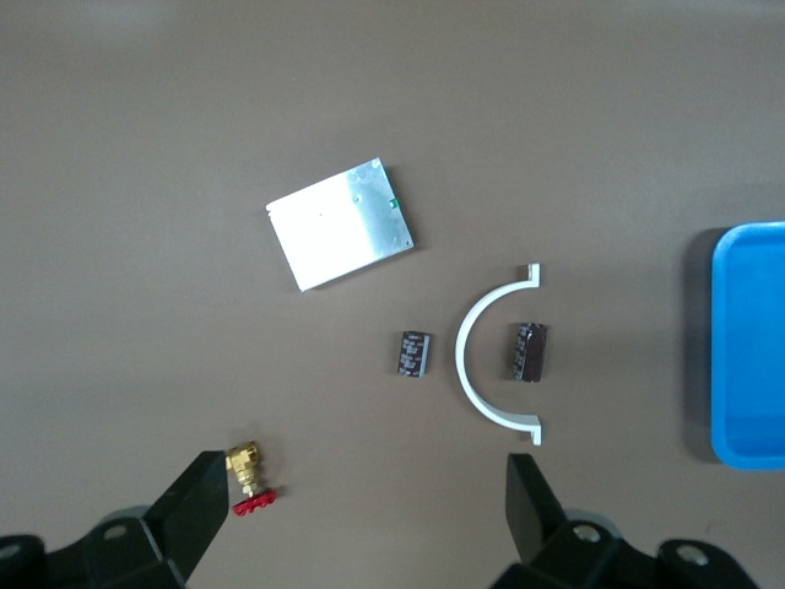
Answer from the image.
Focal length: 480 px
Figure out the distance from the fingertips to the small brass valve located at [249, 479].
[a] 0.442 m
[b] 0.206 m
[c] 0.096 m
[a]
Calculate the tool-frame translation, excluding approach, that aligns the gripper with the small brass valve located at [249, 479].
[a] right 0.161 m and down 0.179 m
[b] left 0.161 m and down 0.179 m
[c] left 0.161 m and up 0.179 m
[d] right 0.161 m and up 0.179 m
[b]
